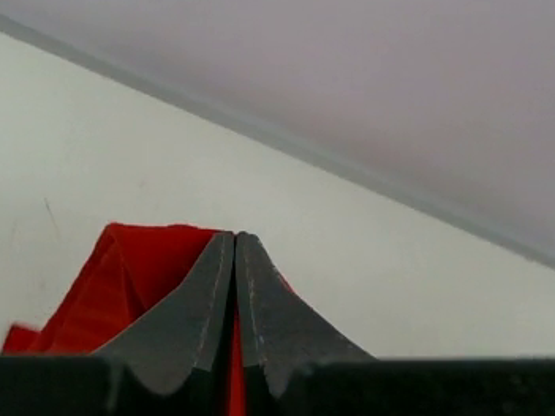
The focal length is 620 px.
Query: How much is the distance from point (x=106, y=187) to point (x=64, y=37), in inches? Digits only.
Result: 7.6
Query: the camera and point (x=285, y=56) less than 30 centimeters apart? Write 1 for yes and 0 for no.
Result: 0
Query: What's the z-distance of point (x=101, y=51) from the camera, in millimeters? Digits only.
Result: 657
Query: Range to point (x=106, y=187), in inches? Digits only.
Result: 22.8
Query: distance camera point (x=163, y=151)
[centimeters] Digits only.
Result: 62.8
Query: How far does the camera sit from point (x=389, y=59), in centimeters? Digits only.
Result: 60.2
